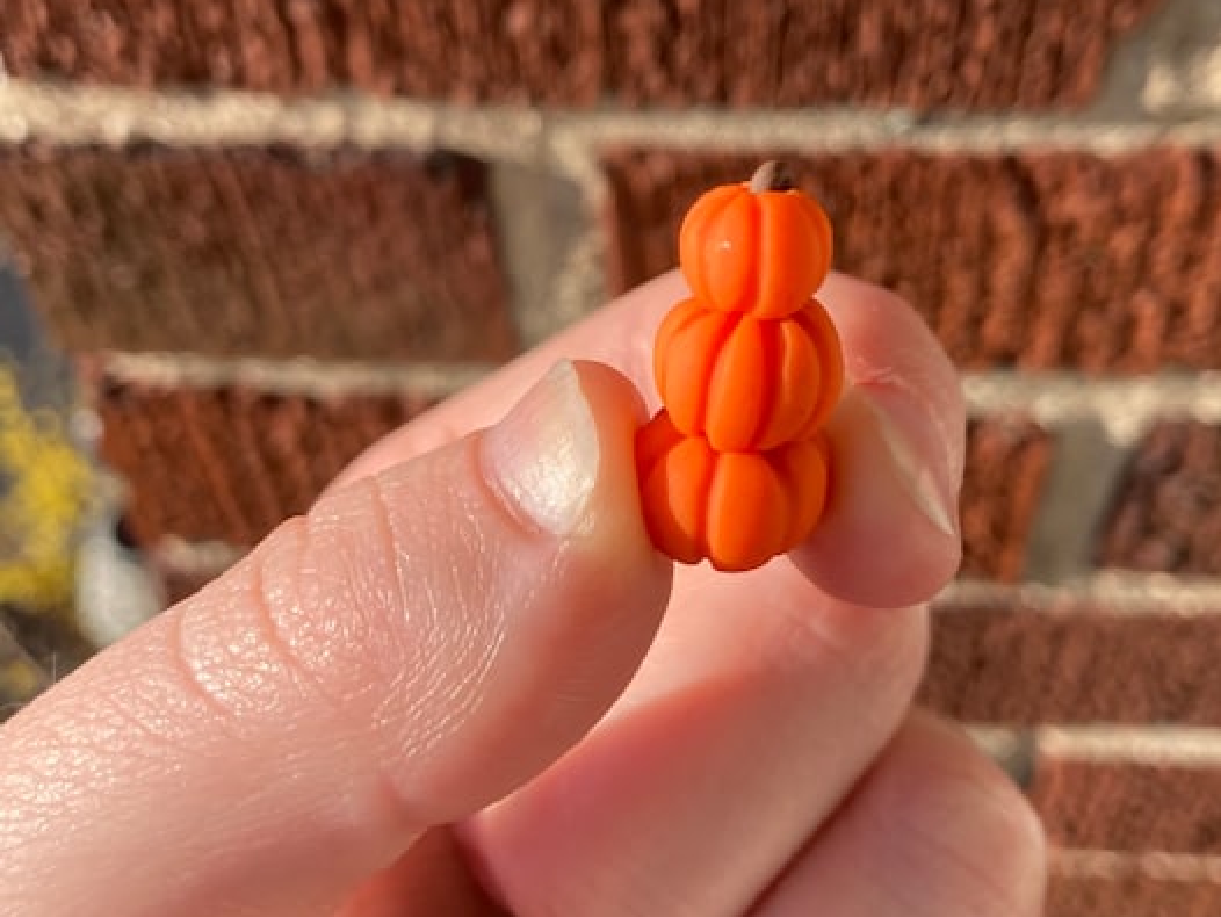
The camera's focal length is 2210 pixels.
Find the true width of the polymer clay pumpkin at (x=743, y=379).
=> 1.1 cm.
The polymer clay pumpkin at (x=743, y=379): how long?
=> 2.5 cm.
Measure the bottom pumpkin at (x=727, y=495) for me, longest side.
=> 1.2 cm.
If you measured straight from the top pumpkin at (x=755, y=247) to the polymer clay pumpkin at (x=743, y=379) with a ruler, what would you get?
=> 0.8 cm.
